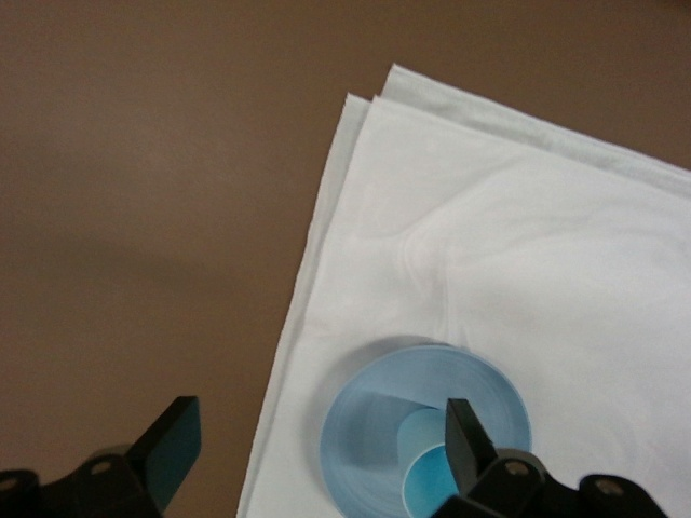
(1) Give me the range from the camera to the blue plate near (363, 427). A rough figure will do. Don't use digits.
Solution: thirty-nine centimetres
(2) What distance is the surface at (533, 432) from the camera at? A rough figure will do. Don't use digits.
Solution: forty-one centimetres
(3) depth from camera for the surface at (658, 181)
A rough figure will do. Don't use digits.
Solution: thirty-nine centimetres
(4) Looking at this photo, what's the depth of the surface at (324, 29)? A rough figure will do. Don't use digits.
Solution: thirty-six centimetres
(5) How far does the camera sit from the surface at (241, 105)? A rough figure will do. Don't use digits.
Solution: thirty-seven centimetres
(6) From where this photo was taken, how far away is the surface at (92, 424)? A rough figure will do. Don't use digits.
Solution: thirty-nine centimetres
